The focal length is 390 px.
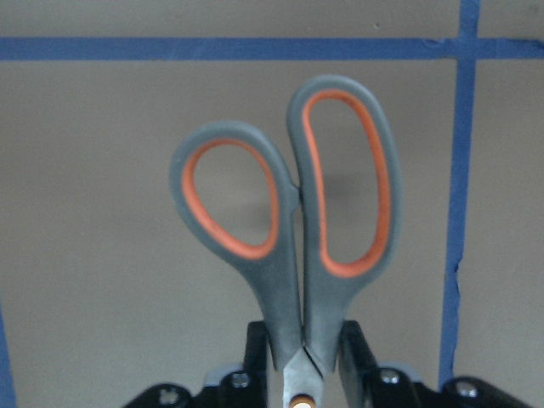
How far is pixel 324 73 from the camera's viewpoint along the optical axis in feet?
0.621

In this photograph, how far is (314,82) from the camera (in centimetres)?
18.1

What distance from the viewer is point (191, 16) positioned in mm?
180

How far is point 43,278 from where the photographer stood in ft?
0.644

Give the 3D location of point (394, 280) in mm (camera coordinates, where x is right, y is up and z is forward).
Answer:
(65, -40, 211)

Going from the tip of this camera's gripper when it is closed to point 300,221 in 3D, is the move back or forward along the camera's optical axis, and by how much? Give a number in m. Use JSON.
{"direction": "forward", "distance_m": 0.029}

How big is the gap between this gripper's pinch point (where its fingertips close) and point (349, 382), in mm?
30

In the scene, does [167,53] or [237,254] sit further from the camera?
[167,53]

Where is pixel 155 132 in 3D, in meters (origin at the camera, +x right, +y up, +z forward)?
(-0.056, 0.035, 0.188)

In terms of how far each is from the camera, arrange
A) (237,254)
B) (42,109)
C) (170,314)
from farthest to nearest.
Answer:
(170,314) → (42,109) → (237,254)

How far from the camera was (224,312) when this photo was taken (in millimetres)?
207

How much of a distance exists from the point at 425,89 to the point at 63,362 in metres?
0.231

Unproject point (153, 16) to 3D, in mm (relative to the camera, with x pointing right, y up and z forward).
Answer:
(-54, 86, 179)

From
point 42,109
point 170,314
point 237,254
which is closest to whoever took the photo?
point 237,254

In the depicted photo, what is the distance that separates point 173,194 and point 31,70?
85 mm

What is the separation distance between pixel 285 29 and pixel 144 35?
0.065 metres

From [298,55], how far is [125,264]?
133 mm

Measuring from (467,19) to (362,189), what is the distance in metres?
0.096

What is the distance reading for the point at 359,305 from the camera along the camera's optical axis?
212 mm

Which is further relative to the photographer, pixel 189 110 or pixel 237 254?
pixel 189 110

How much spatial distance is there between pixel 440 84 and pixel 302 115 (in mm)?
74

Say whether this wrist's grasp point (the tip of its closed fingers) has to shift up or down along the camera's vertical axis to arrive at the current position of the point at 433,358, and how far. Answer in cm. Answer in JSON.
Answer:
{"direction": "down", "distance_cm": 2.8}

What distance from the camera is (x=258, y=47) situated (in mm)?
185

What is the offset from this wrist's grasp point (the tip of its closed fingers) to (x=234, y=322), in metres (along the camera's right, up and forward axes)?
(-0.033, -0.004, 0.048)

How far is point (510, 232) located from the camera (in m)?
0.212

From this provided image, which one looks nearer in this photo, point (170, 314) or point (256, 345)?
point (256, 345)

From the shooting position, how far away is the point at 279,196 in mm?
140
